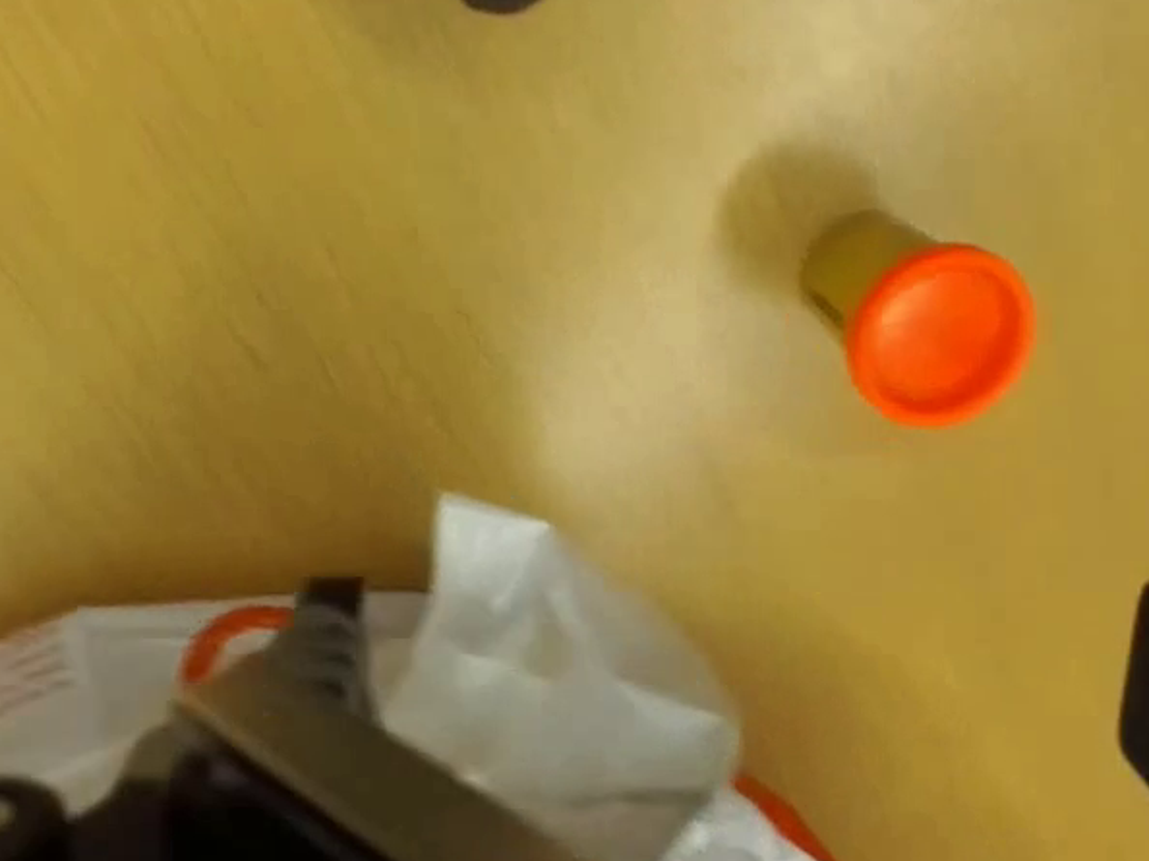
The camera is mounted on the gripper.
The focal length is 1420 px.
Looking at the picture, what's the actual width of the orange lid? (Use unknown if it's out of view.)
~5.0 cm
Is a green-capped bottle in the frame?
no
